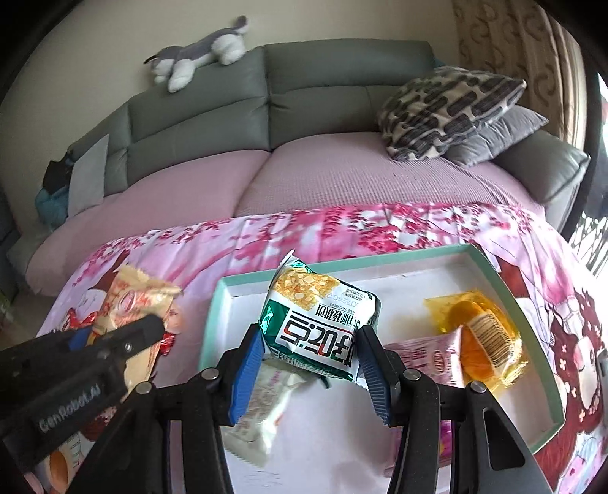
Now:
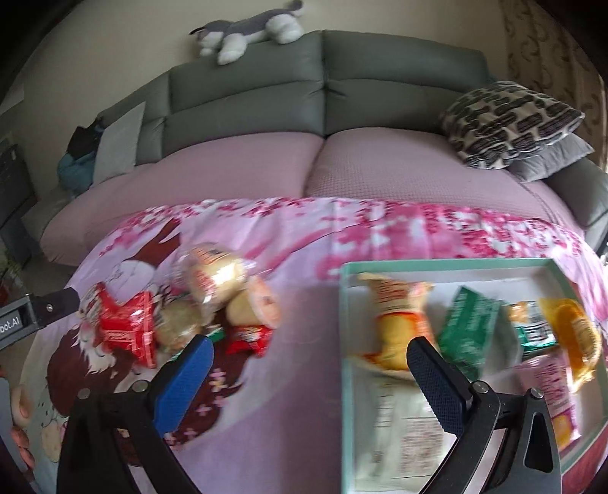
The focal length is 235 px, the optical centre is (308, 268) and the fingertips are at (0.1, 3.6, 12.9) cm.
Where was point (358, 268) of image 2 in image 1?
[230, 281]
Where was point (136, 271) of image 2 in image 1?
[96, 297]
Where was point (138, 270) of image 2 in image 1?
[98, 296]
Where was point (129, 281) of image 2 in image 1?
[91, 306]
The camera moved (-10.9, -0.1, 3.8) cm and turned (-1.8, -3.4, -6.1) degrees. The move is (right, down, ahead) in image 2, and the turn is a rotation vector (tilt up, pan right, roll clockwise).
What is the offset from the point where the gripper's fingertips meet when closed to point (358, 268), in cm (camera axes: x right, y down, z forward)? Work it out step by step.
Match in image 1: (230, 281)
Lens distortion: small
Without the rotation = (230, 281) rotated by (1.8, 3.4, 6.1) degrees = (245, 266)
Disparity in x = 245 - 358 = -113 px
Pixels from centre = 245 - 308 = -63 px
Depth = (focal length * move right - pixels from centre * move ahead) / disparity = (235 * (-10.9) - (-63) * 3.8) / (-113) = (-2561.5 - (-239.4)) / (-113) = -2322.1 / (-113) = 20.5 cm
Right of the camera = (x - centre x) * depth / focal length = (358 - 308) * 20.5 / 235 = 4.4 cm
Down from the camera = (y - centre y) * depth / focal length = (268 - 268) * 20.5 / 235 = 0.0 cm
Offset = (right, down, depth) - fingertips = (4.4, 0.0, 20.5) - (0.1, 3.6, 12.9) = (4.3, -3.6, 7.6) cm
Between the fingers? no
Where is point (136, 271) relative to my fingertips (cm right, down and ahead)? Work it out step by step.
Match in image 1: (96, 297)
Lens distortion: too large to triangulate
Depth by eye: about 24.9 cm
Right of the camera: about -22.7 cm
Down from the camera: about 0.4 cm
Offset = (right, down, depth) - fingertips = (-22.7, 0.4, 24.9) - (0.1, 3.6, 12.9) = (-22.8, -3.2, 12.0) cm
Between the fingers? no
